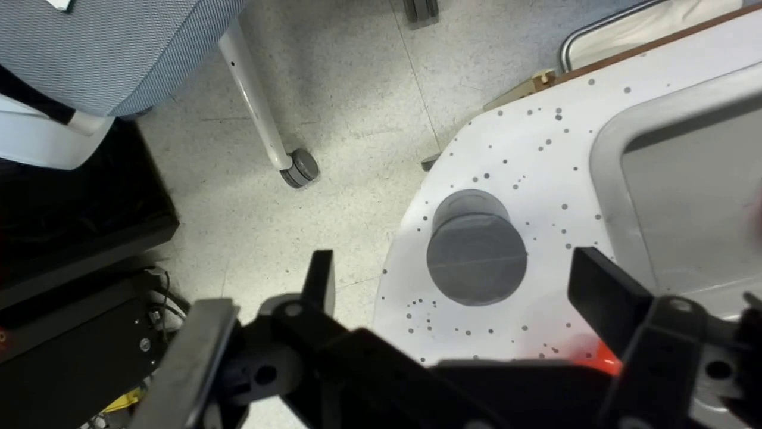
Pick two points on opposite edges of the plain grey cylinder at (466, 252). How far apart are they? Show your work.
True span: about 4.1 cm
Edges: (429, 271), (514, 228)
Span in the image = sqrt((514 - 429)^2 + (271 - 228)^2) = 95 px
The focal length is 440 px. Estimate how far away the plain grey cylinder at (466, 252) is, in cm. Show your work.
Distance from the camera = focal length * true span / span in the image = 440 * 4.1 / 95 = 19.0 cm
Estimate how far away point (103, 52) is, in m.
0.395
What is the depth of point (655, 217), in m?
0.284
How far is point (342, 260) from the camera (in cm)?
87.8
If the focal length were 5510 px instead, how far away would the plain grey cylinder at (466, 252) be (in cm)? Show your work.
Distance from the camera = focal length * true span / span in the image = 5510 * 4.1 / 95 = 237.8 cm
